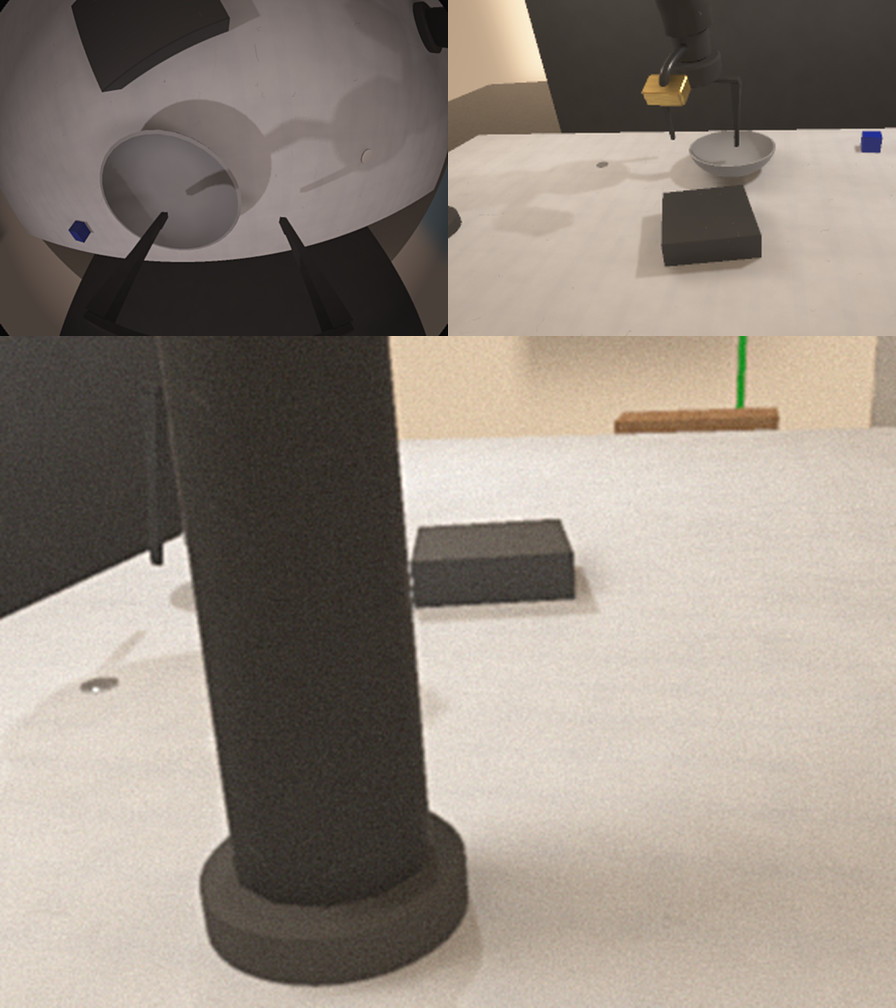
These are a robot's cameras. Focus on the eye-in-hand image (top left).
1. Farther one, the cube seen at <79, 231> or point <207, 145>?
The cube seen at <79, 231>.
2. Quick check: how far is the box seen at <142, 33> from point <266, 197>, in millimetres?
192 millimetres.
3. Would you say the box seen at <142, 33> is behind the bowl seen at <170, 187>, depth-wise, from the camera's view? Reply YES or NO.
NO.
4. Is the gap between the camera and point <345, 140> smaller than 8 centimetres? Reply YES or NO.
NO.
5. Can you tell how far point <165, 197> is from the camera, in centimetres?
17.8 centimetres.
